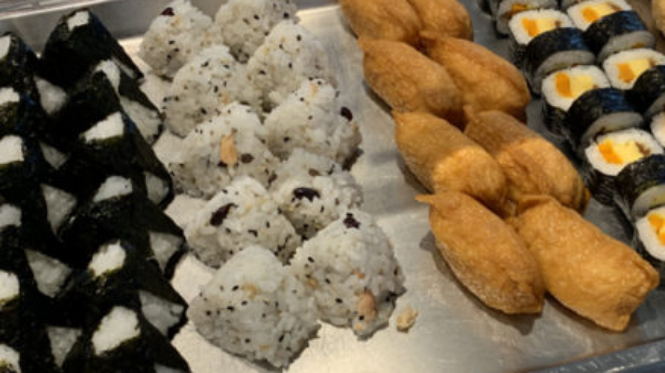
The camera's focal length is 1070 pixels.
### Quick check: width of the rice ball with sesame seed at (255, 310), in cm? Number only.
5.6

